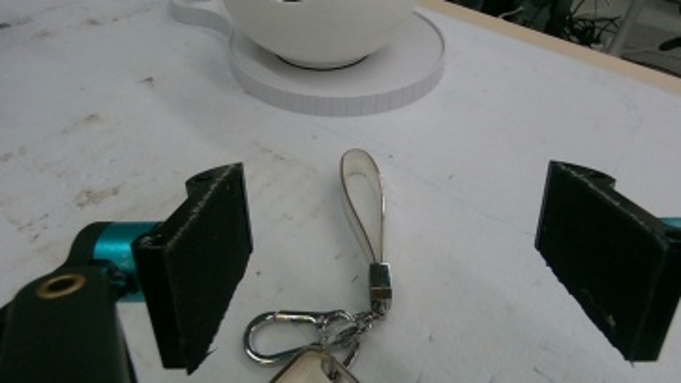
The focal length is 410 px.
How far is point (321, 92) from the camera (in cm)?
26.2
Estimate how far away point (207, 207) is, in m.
0.086
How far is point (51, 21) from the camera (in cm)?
35.0
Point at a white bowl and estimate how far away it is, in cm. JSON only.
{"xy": [321, 30], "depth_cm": 23.8}
